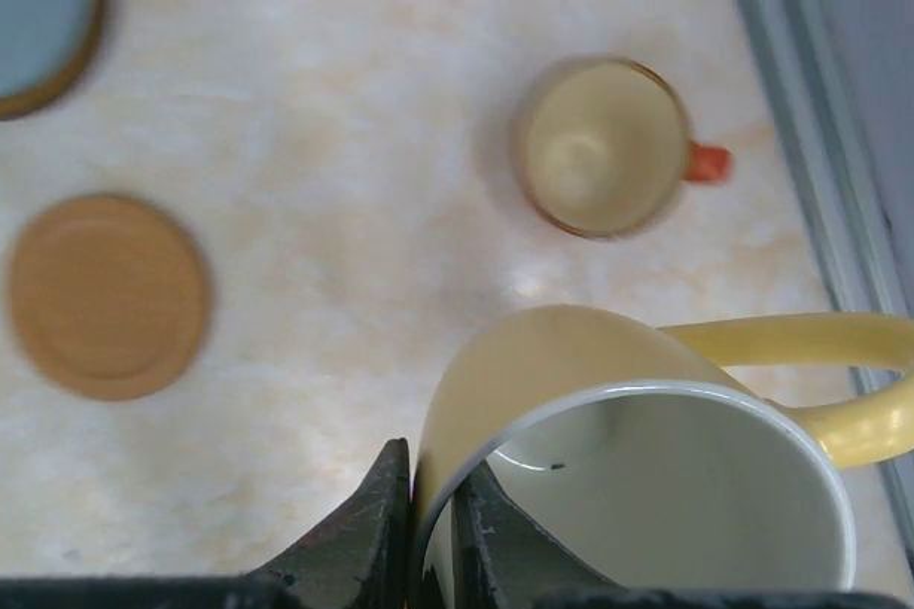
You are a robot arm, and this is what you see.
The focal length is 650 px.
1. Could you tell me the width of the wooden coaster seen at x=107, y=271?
3.5 inches
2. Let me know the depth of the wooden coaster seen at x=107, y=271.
11.2 inches
